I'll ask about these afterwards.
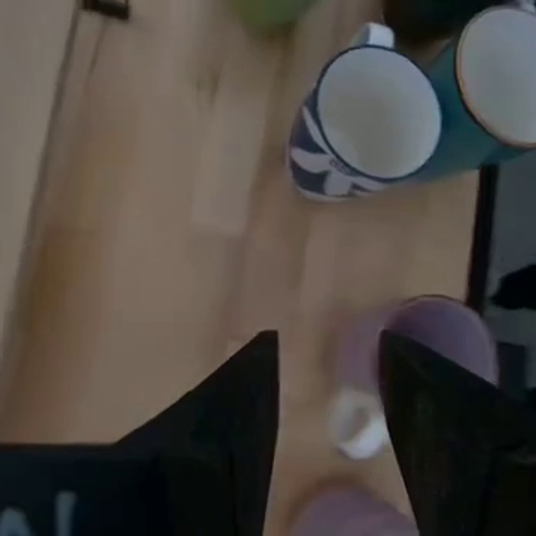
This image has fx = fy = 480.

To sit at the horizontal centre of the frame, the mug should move left.
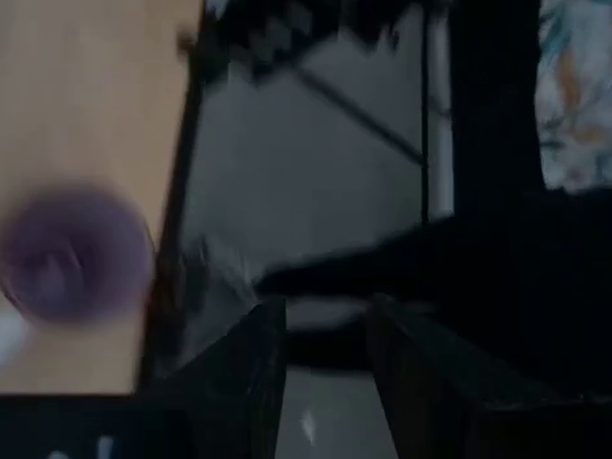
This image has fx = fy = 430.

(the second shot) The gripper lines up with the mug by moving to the left.
